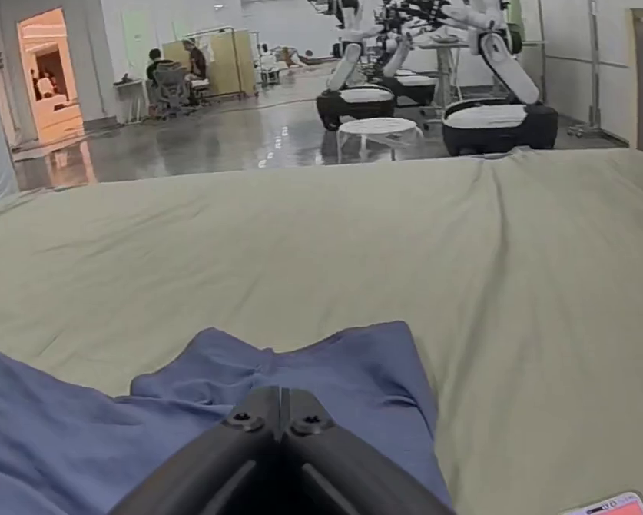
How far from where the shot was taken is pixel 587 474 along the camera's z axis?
0.265 metres

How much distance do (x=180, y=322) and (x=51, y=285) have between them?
279 mm

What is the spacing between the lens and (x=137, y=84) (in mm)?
6927

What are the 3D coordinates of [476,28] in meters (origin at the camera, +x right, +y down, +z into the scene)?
(0.966, -1.340, 2.290)

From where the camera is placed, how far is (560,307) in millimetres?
455

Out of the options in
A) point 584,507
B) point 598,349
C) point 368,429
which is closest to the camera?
point 584,507

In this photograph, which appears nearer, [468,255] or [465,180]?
[468,255]

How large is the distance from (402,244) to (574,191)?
0.411 meters

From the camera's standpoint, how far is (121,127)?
6.765 m

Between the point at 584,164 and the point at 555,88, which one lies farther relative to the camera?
the point at 555,88

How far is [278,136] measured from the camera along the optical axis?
429.9 cm

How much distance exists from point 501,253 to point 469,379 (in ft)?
0.874

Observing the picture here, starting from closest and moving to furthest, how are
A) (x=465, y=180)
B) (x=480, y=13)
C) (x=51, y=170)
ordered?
(x=465, y=180), (x=480, y=13), (x=51, y=170)

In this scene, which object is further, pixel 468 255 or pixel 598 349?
pixel 468 255

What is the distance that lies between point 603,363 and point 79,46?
8253 millimetres

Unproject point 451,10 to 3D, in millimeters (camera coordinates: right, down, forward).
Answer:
(744, -1322, 2080)

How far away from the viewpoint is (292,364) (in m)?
0.416

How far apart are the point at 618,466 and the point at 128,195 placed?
3.658 ft

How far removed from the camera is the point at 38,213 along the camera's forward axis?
98.7cm

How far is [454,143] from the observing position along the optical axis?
2521mm

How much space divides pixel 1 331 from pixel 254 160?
10.270ft

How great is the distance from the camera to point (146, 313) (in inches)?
20.65

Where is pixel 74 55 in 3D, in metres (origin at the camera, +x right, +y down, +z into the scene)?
(-4.306, -3.492, 6.286)
